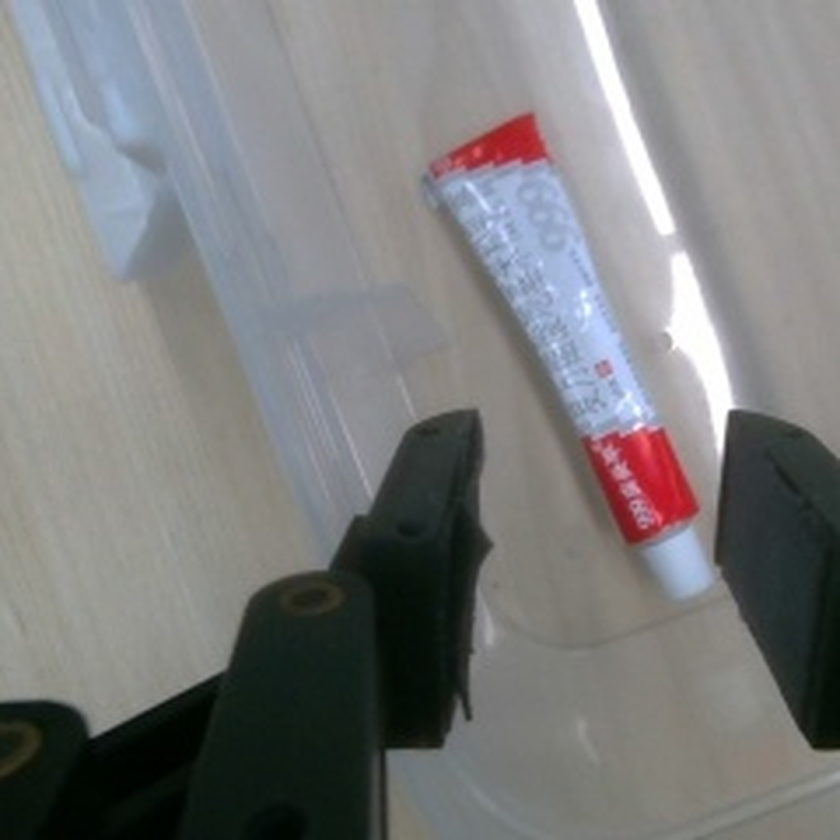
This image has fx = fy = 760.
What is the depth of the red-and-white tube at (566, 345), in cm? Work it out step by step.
Real size ≈ 12.9 cm
Opposite edges: (477, 139), (677, 598)
Size in pixels = √((677 − 477)² + (598 − 139)²) = 501 px
Distance from the camera = focal length × real size / size in pixels = 760 × 12.9 / 501 = 19.6 cm
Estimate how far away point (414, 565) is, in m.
0.074
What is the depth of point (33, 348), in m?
0.204
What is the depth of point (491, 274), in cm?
19.4
